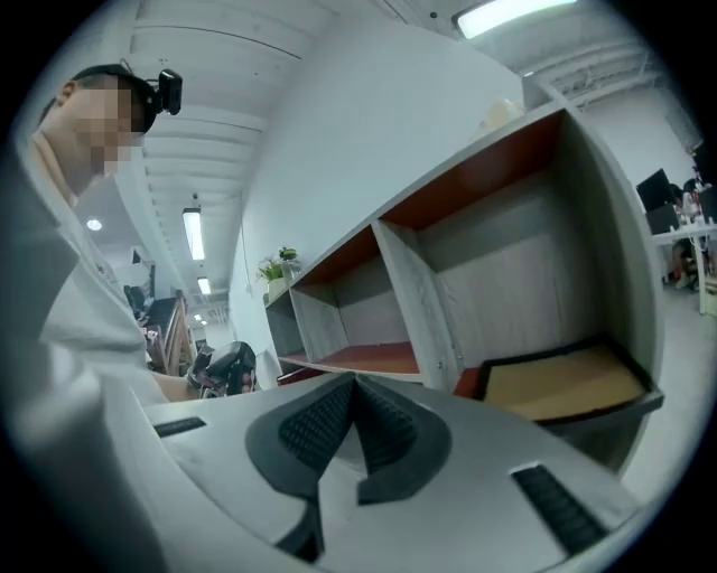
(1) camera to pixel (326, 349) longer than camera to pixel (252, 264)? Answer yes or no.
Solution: No
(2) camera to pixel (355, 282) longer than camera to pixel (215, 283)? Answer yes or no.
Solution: No
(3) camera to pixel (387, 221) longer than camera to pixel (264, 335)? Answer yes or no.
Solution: No
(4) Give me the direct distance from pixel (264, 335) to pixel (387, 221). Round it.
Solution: 133 centimetres
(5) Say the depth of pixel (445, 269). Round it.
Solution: 27 centimetres
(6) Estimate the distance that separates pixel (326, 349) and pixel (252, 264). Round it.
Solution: 116 centimetres
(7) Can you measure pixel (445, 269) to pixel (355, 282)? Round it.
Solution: 22 centimetres
